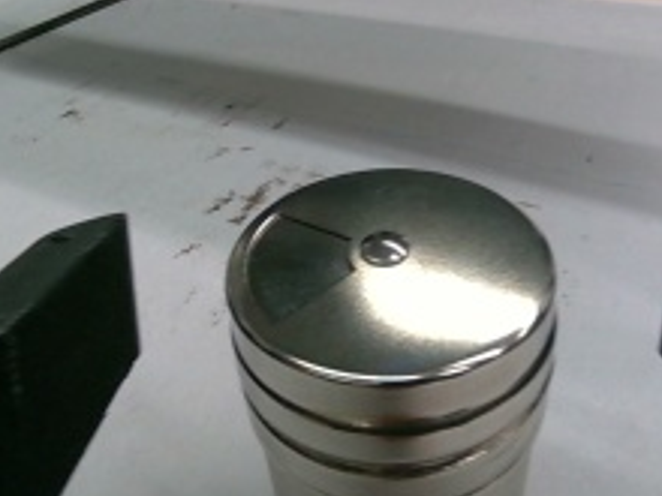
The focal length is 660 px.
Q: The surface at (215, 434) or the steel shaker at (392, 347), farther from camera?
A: surface at (215, 434)
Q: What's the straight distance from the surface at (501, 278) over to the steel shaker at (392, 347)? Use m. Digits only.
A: 0.016
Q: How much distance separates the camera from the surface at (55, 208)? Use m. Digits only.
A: 0.240
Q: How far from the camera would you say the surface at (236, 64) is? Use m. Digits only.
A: 0.334
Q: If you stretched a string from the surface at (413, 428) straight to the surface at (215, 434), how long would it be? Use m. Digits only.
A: 0.100
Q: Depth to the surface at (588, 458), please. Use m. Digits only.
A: 0.146
